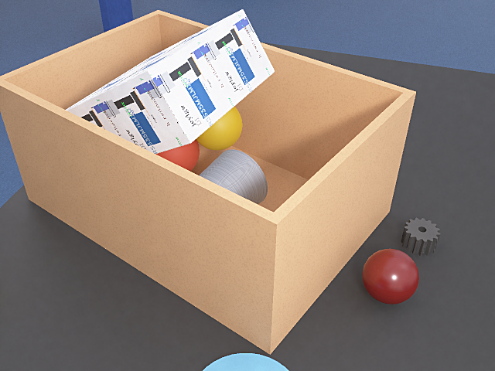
Of the two, the box at (181,87) and pixel (18,193), the one nearest the camera is the box at (181,87).
The gear at (420,236) appears at a camera distance of 61.5 cm.
Straight-line distance, the gear at (420,236) to the box at (181,87): 31.5 cm.
The segment joining pixel (101,365) and the ball at (390,276) has a length of 29.1 cm.
From the lens, pixel (323,168) is about 47.1 cm away.
The z-distance from the camera to the ball at (390,276) is 53.5 cm.
The segment joining pixel (358,195) and pixel (292,123) has a length of 17.6 cm.
Of pixel (292,123) and pixel (358,195), the more distant from the viewpoint is pixel (292,123).
